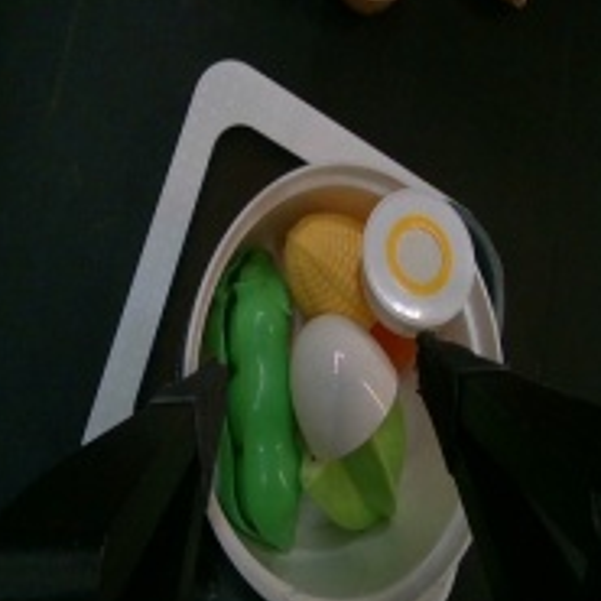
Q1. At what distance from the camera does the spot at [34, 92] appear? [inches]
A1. Around 9.1 inches.

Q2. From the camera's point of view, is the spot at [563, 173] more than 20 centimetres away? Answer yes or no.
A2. Yes.

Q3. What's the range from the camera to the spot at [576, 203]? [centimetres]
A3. Around 31.7 centimetres.

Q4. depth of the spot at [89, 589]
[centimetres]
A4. Around 7.0 centimetres.

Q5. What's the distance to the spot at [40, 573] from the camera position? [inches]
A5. Around 2.8 inches.

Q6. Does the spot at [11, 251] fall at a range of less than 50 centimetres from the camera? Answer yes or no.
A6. Yes.

